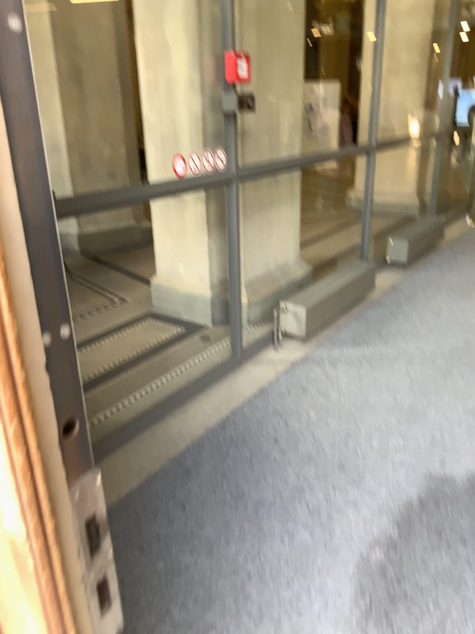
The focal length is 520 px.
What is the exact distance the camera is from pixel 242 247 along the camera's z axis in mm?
3771

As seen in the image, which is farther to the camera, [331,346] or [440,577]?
[331,346]

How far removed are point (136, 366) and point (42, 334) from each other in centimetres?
295

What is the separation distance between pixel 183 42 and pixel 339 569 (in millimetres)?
3129

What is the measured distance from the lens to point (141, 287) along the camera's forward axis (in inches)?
191

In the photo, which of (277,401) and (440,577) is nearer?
(440,577)

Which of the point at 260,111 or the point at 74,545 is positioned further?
the point at 260,111

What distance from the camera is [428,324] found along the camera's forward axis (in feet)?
12.5

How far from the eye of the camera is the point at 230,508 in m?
2.11

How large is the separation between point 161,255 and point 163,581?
8.55ft

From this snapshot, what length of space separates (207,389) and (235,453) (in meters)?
0.62

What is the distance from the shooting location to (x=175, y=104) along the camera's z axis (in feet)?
11.5

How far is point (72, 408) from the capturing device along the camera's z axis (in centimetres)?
49

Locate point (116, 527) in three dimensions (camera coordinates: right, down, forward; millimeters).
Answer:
(-467, 810, 2004)

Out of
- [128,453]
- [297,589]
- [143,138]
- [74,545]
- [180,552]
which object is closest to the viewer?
[74,545]

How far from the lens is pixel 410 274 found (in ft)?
16.3

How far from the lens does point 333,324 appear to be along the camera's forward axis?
12.6 feet

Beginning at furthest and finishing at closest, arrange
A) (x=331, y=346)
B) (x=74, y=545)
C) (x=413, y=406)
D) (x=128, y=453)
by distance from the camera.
1. (x=331, y=346)
2. (x=413, y=406)
3. (x=128, y=453)
4. (x=74, y=545)

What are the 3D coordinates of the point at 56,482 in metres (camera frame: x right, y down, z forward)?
(-0.15, 0.14, 0.44)

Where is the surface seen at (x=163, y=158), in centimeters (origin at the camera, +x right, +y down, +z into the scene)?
(-53, -110, 368)

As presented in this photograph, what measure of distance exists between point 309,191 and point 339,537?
134 inches

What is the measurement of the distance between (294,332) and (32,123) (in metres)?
3.08

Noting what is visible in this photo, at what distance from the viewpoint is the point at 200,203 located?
3.69m
